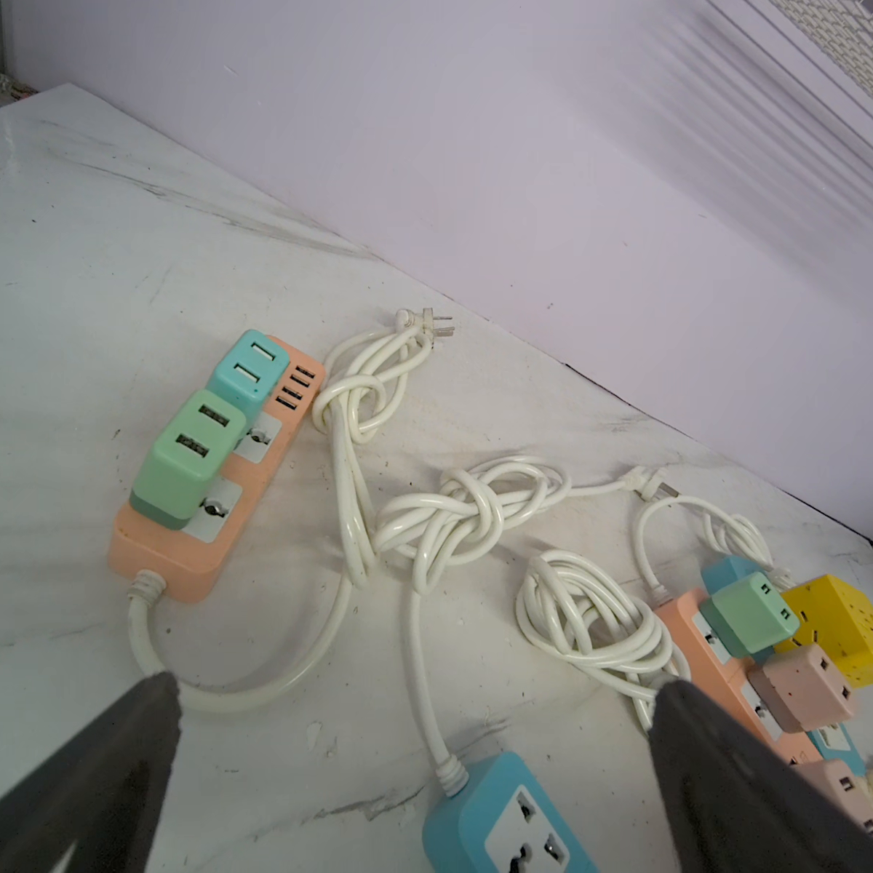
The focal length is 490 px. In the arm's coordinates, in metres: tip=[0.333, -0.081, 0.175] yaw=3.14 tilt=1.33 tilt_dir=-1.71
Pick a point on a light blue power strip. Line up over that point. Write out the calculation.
Light blue power strip: pixel (498, 815)
Going straight down, the gripper lands at: (230, 852)
Gap right in the picture ≈ 0.105 m
Gap up in the picture ≈ 0.015 m
Picture right, in the arm's axes = (cos(yaw), sin(yaw)) = (cos(3.14), sin(3.14)) = (-1.000, 0.002)
Picture up, in the arm's axes = (-sin(yaw), cos(yaw)) = (-0.002, -1.000)
Move = gap right · picture right + gap up · picture up = 0.105 · (-1.000, 0.002) + 0.015 · (-0.002, -1.000) = (-0.105, -0.015) m
Goal = tip + move = (0.333, -0.081) + (-0.105, -0.015) = (0.228, -0.096) m
Length of the move = √((-0.105)² + (-0.015)²) = 0.106 m
Lined up before the move (within 0.02 m)? 0.106 ≥ 0.02, so no
